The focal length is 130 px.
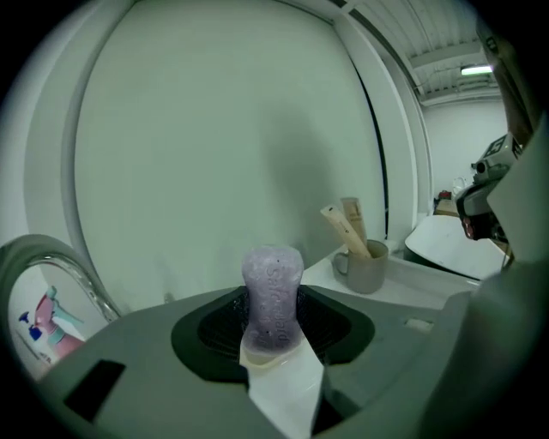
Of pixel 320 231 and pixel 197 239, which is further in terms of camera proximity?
pixel 320 231

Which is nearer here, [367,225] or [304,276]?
[304,276]

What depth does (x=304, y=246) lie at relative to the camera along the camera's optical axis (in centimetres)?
46.1

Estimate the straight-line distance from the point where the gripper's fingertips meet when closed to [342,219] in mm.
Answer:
199

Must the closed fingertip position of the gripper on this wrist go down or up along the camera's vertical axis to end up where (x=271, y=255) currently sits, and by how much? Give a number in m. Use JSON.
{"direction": "up", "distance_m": 0.025}

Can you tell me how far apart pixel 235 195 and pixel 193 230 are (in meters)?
0.144

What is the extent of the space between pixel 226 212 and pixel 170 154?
0.697 feet

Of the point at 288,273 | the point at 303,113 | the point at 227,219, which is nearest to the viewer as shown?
the point at 288,273

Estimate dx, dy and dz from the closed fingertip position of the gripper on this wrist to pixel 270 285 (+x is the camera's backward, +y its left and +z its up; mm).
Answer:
(17, 11, 3)

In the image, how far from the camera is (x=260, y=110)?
13.21 inches

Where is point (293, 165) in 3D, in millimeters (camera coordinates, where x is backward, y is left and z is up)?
(-408, -63, 178)

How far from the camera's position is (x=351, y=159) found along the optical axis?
547 mm

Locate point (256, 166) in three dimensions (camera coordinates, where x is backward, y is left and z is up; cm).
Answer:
(-35.6, 5.1, 15.2)

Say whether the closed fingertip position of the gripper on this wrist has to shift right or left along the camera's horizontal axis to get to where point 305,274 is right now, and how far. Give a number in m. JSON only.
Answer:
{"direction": "right", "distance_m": 0.063}

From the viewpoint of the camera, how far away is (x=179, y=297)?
29.2cm

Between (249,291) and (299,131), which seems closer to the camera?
(249,291)

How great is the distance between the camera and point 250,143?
0.339m

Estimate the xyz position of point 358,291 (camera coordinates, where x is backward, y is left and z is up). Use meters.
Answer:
(-0.232, -0.182, -0.157)

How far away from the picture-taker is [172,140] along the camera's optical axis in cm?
24.9

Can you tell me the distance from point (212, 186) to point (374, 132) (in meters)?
1.053

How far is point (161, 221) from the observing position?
10.36 inches

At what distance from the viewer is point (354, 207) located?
0.919 ft

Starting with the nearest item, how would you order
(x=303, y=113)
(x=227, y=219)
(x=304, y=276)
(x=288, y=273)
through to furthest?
(x=288, y=273)
(x=304, y=276)
(x=227, y=219)
(x=303, y=113)

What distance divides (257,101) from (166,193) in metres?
0.384

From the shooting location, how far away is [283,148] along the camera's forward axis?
0.386 m

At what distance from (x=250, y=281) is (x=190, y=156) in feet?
1.111

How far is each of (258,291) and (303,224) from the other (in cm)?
37.5
